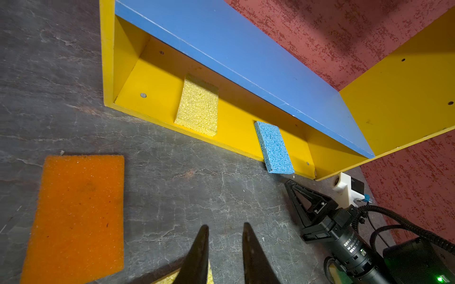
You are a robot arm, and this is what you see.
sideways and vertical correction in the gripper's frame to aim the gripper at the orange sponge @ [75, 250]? Go 5.4 in left and 2.3 in down.
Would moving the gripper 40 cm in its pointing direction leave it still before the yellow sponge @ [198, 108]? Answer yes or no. No.
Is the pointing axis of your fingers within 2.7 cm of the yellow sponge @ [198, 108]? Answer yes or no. No.
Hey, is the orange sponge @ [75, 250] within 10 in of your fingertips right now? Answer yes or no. Yes.
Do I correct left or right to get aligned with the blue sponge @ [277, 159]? The answer is right.
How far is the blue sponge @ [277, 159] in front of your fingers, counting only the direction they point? Around 9.4 in forward.
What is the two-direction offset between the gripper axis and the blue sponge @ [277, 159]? Go 4.5 in right and 4.2 in down.
